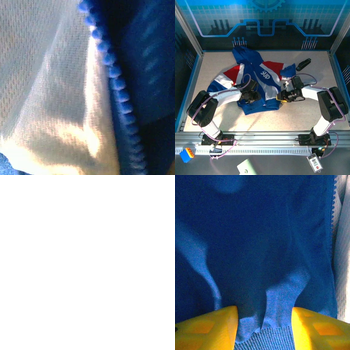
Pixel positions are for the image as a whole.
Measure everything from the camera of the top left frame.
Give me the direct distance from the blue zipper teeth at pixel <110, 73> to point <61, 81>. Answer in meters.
0.022 meters
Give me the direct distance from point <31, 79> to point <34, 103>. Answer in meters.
0.015 meters
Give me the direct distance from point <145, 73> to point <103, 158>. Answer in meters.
0.033 meters
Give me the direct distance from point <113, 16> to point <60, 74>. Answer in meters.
0.028 meters
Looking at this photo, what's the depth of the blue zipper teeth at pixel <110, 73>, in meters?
0.076 meters
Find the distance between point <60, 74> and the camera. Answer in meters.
0.090 meters
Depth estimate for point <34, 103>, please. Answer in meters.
0.099 meters
